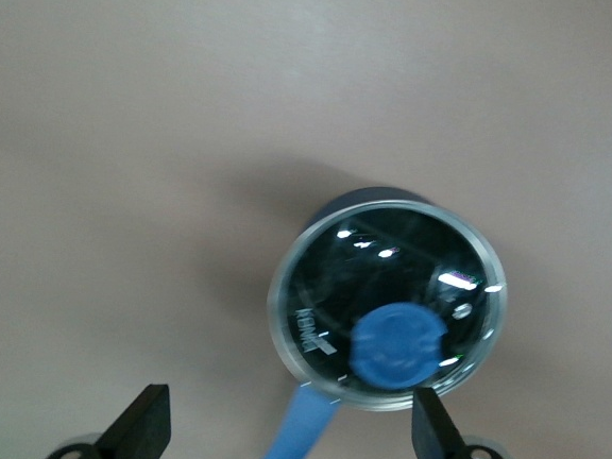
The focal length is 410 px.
Input: closer one? pixel (291, 327) / pixel (266, 339)
Output: Pixel (291, 327) is in front.
Input: closer one? pixel (388, 309) / pixel (476, 413)
Output: Pixel (388, 309) is in front.
Input: Taking 23 cm as the threshold, is pixel (82, 51) beyond it from the camera?
Output: yes
Input: Camera-to-pixel (236, 169) range in centimeters? A rough figure will do.
Output: I'd estimate 37 cm.
